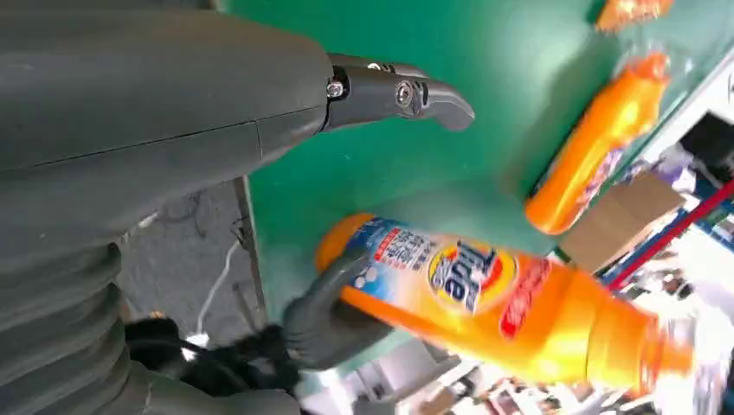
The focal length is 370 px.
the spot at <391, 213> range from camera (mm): 399
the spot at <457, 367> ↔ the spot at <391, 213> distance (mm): 1311
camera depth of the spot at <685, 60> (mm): 517
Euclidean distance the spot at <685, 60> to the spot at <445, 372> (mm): 1313
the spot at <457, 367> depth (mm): 1498
